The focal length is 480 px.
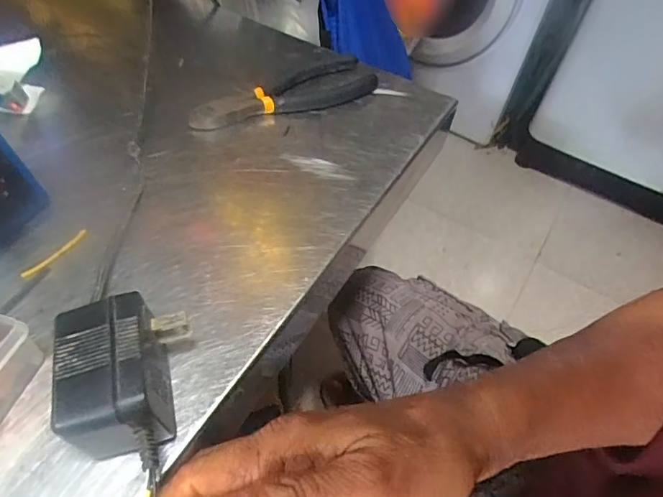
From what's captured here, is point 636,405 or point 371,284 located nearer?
point 636,405

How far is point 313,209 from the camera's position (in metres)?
0.317

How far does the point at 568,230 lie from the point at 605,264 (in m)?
0.124

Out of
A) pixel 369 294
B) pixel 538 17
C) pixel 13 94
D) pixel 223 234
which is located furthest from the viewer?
pixel 538 17

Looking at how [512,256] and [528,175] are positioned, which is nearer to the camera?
[512,256]

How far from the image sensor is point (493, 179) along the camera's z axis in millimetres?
1477

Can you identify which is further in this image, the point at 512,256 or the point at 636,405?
the point at 512,256

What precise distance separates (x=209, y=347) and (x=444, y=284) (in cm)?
104.7

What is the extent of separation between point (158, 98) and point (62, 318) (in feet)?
0.744

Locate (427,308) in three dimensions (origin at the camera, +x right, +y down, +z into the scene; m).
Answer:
(0.107, 0.067, 0.537)

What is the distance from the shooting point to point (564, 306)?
1.203m

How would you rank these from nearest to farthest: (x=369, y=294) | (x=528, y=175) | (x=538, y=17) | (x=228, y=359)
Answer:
(x=228, y=359), (x=369, y=294), (x=538, y=17), (x=528, y=175)

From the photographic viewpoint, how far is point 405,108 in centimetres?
38.7

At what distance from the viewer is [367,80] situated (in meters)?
0.395

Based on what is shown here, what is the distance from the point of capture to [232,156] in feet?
1.135

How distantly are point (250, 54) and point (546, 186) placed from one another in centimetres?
124.4

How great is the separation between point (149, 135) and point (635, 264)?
1.284 meters

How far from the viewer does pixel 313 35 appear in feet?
1.829

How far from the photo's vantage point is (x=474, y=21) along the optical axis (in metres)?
1.177

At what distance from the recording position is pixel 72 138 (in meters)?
0.351

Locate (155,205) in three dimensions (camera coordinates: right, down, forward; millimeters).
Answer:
(-114, -28, 310)

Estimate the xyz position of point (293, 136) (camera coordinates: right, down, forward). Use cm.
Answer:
(-2.8, -8.3, 35.8)

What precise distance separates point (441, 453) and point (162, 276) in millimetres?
180
